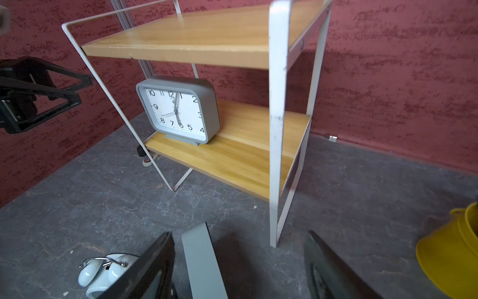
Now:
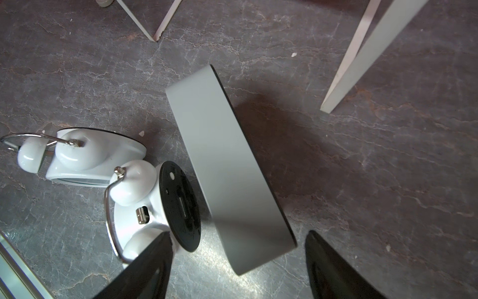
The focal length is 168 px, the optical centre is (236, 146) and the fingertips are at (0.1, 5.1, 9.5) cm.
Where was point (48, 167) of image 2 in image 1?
[93, 281]
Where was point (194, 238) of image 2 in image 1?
out of view
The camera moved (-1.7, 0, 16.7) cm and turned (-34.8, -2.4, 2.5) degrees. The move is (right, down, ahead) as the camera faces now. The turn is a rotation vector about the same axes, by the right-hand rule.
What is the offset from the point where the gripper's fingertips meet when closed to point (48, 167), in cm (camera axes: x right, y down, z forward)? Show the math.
In image 1: (93, 281)
Lens distortion: small
With the camera's turn undone = (93, 281) rotated by (34.8, 2.4, -2.5) degrees = (137, 160)
Disparity in x = 137 - 48 = 89 px
Pixels from centre = 137 - 236 = -99 px
Depth = (focal length * move right - pixels from centre * move ahead) / disparity = (168 * (-1.7) - (-99) * 16.7) / 89 = (-285.6 - (-1653.3)) / 89 = 1367.7 / 89 = 15.4 cm
Right of the camera = (x - centre x) * depth / focal length = (48 - 236) * 15.4 / 168 = -17.2 cm
Down from the camera = (y - centre y) * depth / focal length = (167 - 146) * 15.4 / 168 = 1.9 cm
From the fingertips = (right, down, depth) - fingertips = (-17.2, 1.9, 15.4) - (0.1, 5.1, 9.5) = (-17.3, -3.2, 5.9) cm
Between the fingers? no
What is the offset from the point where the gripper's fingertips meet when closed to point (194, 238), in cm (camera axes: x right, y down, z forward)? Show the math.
In image 1: out of view, so can't triangulate
Depth ≈ 16.5 cm
Right of the camera ≈ -4.1 cm
Down from the camera ≈ 8.4 cm
From the fingertips = (right, down, depth) - fingertips = (-4.1, 8.4, 16.5) - (0.1, 5.1, 9.5) = (-4.2, 3.3, 7.0) cm
Between the fingers? no
